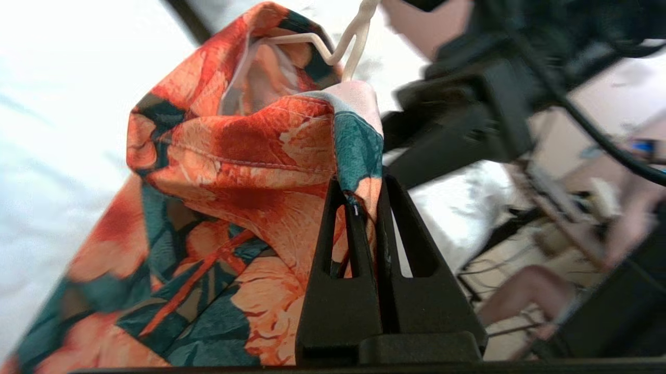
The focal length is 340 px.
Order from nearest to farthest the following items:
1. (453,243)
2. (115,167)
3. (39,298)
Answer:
(39,298) < (115,167) < (453,243)

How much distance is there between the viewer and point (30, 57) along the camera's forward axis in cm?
46.8

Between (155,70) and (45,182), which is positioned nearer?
(45,182)

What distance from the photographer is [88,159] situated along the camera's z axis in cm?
43.0

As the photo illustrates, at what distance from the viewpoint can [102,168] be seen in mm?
437

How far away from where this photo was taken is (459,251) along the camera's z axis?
3.407ft

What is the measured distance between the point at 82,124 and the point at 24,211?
145 mm

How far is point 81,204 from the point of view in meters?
0.399

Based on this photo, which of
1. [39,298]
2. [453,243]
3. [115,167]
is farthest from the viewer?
[453,243]

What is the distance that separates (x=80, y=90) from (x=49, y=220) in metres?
0.215

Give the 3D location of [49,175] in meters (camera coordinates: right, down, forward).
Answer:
(-0.328, -0.018, 0.390)

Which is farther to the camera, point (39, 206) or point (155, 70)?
point (155, 70)

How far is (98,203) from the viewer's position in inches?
16.17

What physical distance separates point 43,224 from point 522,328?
193.4 cm

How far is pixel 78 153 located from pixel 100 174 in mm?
36

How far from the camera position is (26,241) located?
346mm

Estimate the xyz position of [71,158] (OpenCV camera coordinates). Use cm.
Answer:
(-32.4, -4.0, 41.7)

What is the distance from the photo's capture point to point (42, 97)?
0.439 meters

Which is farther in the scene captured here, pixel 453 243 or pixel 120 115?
pixel 453 243

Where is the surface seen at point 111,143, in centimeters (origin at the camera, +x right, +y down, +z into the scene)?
(-30.4, -6.6, 46.4)

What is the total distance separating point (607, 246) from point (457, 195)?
1.870 feet

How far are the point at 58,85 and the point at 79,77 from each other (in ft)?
0.123

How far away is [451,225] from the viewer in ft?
3.400
